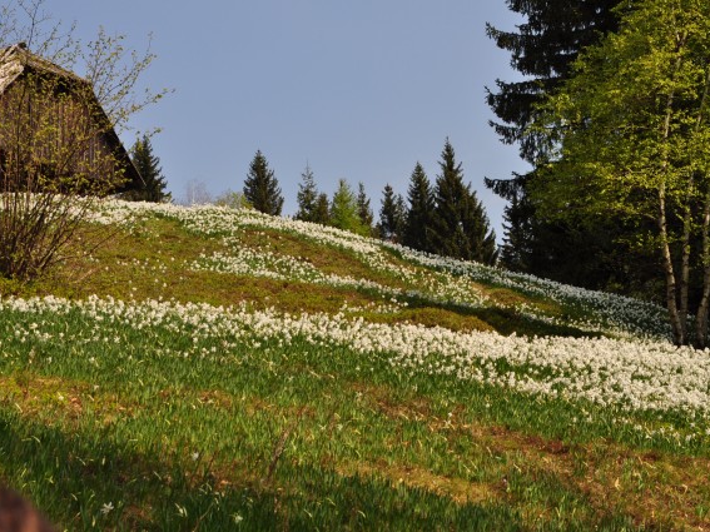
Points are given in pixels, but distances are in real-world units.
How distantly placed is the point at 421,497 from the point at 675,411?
296 inches

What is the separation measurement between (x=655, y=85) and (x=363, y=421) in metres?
17.7

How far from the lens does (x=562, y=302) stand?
28.7m

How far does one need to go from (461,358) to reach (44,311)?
28.1ft

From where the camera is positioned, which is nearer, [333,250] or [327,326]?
[327,326]

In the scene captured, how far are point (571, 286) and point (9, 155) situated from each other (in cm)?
2975

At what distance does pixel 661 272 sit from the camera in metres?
30.9

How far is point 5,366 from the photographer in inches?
333

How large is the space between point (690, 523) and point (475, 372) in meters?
5.84

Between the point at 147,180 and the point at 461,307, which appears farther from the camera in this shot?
the point at 147,180

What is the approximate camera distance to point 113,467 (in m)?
5.01

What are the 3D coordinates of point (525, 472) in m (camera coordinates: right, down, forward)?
(1.99, 2.41, 7.44)

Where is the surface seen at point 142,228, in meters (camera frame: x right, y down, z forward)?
(-9.95, -1.75, 29.72)

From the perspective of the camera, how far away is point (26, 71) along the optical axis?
16.2 m

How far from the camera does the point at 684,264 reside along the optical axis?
2140 cm

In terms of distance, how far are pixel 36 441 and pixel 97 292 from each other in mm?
13450

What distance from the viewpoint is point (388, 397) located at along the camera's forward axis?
33.5 ft

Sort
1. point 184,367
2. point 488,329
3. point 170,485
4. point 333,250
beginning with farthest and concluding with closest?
point 333,250 > point 488,329 > point 184,367 > point 170,485

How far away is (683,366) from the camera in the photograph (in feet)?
48.0

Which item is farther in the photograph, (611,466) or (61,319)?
(61,319)

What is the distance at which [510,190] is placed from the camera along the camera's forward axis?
39.8 meters

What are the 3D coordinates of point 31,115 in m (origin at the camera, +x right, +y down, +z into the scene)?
(-8.19, -3.81, 16.12)

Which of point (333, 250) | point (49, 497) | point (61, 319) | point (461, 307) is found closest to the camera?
point (49, 497)
